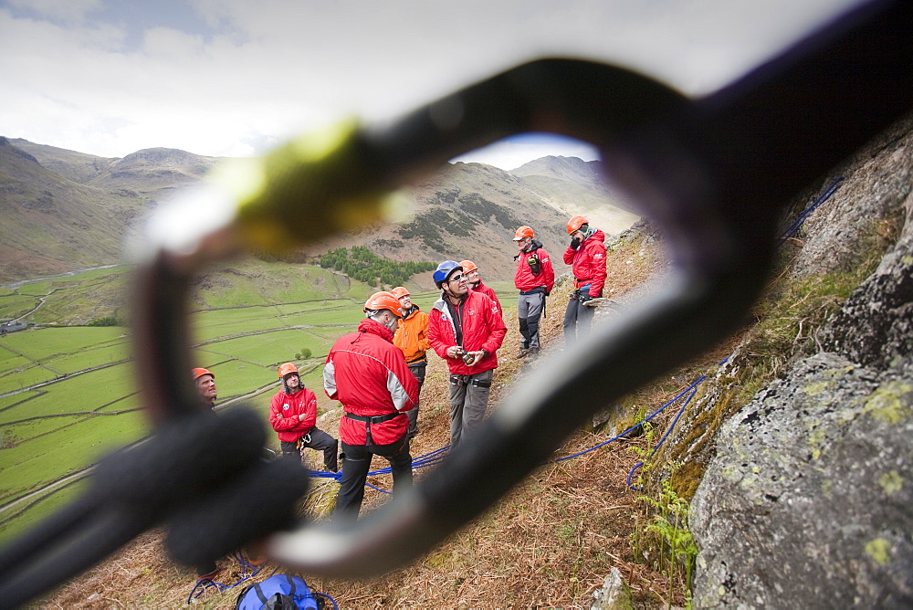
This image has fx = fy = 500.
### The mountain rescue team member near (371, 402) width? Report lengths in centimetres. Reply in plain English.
The real width of the mountain rescue team member near (371, 402) is roughly 65.1 cm.

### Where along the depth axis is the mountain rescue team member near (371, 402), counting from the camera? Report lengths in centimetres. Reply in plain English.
The mountain rescue team member near (371, 402) is at a depth of 364.6 cm.

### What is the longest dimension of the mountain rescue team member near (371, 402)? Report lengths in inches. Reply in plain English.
The length of the mountain rescue team member near (371, 402) is about 66.7 in.

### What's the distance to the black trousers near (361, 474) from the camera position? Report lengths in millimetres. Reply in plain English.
The black trousers near (361, 474) appears at a camera distance of 3630 mm.

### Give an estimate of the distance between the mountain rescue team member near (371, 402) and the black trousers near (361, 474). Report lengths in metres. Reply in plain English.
Between the mountain rescue team member near (371, 402) and the black trousers near (361, 474), the distance is 0.528 m.

